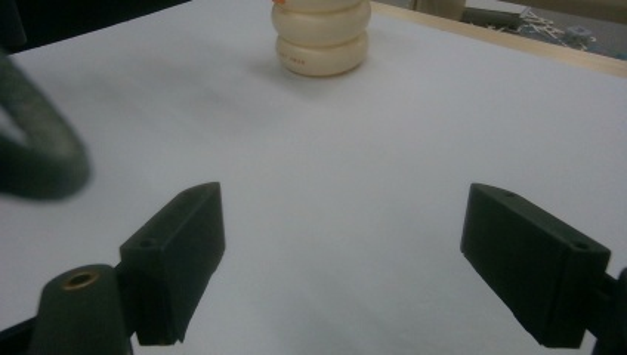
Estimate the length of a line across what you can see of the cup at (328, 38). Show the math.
Actual size ≈ 9.5 cm
Edge pixels: (277, 38), (367, 38)
Size in the image = 367 - 277 = 90 px
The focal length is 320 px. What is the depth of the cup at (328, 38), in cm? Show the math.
Depth = focal length · actual size / size in the image = 320 · 9.5 / 90 = 33.8 cm
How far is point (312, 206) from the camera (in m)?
0.223
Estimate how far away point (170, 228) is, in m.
0.072
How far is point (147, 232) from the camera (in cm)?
7.1
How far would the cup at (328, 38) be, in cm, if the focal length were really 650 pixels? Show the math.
Depth = focal length · actual size / size in the image = 650 · 9.5 / 90 = 68.6 cm
